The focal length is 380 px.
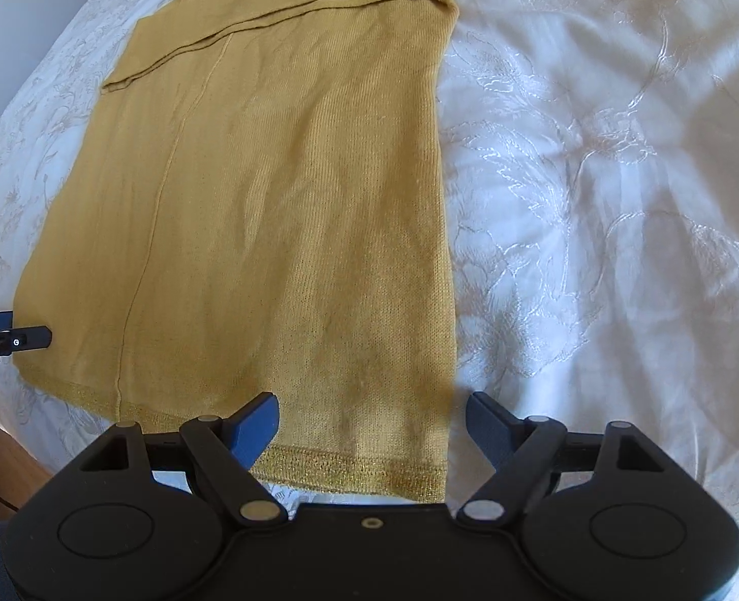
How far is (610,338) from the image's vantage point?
13.1 cm

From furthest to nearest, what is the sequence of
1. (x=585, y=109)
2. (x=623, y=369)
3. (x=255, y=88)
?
1. (x=255, y=88)
2. (x=585, y=109)
3. (x=623, y=369)

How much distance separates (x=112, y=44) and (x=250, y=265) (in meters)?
0.546

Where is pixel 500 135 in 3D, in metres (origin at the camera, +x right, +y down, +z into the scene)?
(0.063, -0.080, 0.163)

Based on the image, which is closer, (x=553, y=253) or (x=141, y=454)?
(x=141, y=454)

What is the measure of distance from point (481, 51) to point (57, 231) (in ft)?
1.268

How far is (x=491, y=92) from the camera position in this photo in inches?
6.85

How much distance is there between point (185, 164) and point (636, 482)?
10.87 inches

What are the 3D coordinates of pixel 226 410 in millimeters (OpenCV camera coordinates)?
(-70, 53, 170)

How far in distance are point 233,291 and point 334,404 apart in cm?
8.0

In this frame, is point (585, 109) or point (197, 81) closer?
point (585, 109)

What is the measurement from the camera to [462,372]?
0.468ft

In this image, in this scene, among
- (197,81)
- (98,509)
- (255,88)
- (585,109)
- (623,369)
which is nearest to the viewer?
(98,509)

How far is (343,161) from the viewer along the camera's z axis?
7.20 inches

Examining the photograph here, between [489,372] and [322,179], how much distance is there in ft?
0.397

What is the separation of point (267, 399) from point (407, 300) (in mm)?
67

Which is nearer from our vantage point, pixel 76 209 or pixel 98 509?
pixel 98 509

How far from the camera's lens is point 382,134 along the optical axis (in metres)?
0.179

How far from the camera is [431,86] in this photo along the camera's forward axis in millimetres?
175

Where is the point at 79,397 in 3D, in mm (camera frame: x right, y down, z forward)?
(-210, 68, 207)

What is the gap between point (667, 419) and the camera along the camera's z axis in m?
0.111

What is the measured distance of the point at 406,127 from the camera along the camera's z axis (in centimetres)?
17.4

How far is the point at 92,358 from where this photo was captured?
0.210 metres
